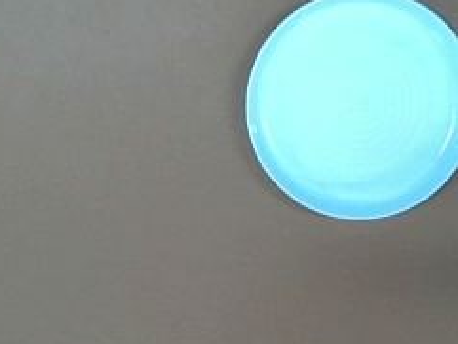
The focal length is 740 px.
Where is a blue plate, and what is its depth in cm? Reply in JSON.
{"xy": [363, 97], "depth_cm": 60.7}
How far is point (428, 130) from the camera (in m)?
0.61
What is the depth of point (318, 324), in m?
0.65
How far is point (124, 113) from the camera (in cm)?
62.7
